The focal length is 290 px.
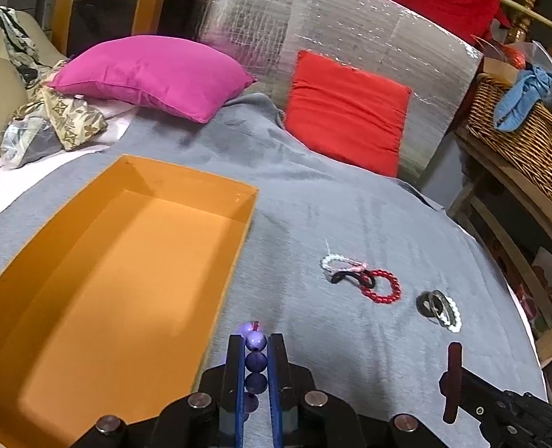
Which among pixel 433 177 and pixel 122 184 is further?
pixel 433 177

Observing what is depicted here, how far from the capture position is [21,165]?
406 millimetres

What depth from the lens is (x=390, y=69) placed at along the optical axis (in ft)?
2.916

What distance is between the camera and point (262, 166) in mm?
591

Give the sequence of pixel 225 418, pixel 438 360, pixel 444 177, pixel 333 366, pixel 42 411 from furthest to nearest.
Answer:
pixel 444 177
pixel 438 360
pixel 333 366
pixel 42 411
pixel 225 418

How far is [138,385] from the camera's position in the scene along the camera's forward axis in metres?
0.197

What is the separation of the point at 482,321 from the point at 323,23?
38.30 inches

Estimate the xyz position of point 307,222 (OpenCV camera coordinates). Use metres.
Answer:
(0.050, -0.003, 0.463)

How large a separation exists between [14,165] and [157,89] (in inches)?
12.61

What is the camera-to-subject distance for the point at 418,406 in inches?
9.87

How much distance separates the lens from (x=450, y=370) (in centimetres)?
12.3

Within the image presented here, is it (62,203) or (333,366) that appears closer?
(333,366)

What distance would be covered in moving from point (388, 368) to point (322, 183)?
1.323ft

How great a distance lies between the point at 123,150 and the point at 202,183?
0.255 m

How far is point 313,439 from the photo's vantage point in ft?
0.184

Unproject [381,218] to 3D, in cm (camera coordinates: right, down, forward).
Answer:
(21.1, -1.5, 56.1)

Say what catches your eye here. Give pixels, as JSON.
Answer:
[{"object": "purple bead bracelet", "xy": [255, 363]}]

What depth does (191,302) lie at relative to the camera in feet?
0.924
